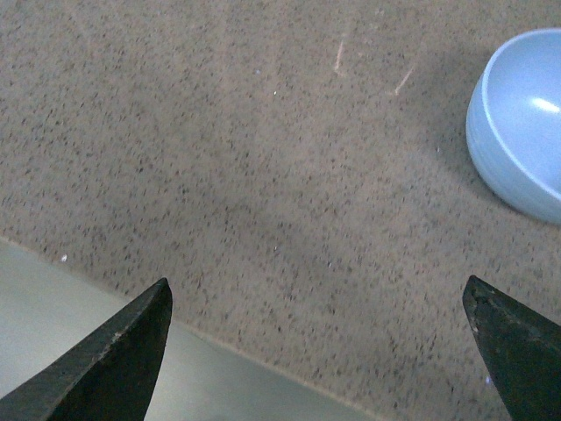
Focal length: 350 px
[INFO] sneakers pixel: Not in this picture
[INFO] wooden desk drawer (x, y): Not visible
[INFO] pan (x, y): Pan not visible
